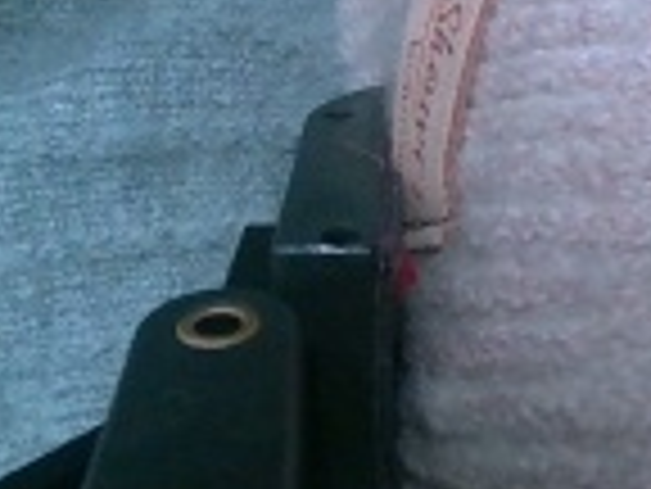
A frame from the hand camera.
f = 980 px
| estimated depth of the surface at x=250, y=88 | 12.0 centimetres. |
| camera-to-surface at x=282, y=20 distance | 12.2 centimetres. |
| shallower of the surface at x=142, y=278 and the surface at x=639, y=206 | The surface at x=639, y=206. |
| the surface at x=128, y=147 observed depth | 12.2 centimetres. |
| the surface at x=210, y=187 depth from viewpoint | 11.8 centimetres. |
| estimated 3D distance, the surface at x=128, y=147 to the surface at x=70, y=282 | 1.8 centimetres. |
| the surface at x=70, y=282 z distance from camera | 11.7 centimetres. |
